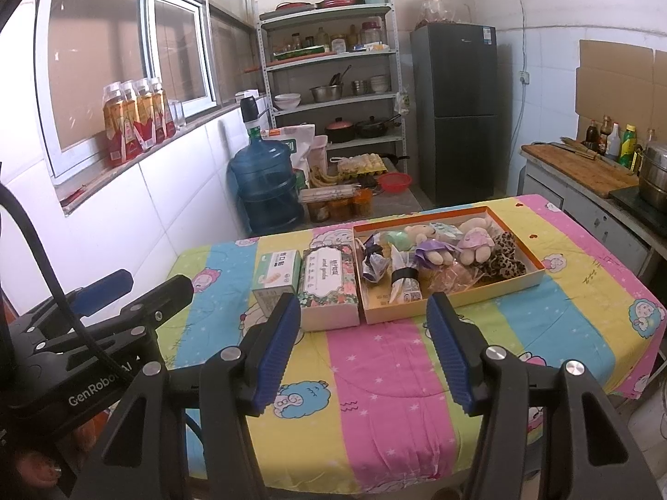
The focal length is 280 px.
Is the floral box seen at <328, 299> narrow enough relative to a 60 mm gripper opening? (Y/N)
N

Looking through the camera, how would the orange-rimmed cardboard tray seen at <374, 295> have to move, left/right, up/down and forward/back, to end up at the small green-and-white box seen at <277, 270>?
151 mm to the left, then 42 mm up, then 22 mm back

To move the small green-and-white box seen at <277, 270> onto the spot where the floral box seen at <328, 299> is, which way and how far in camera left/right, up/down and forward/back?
87 mm to the right, then 30 mm down, then 48 mm back

